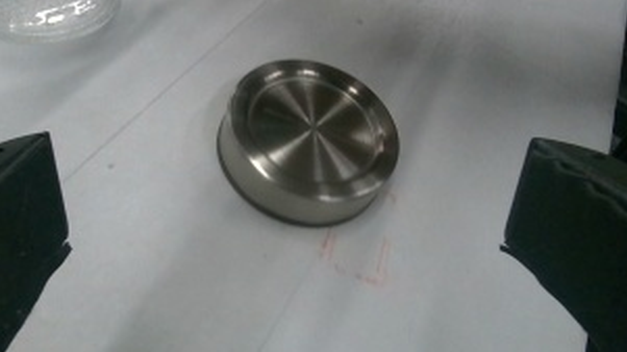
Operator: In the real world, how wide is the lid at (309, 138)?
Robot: 6.9 centimeters
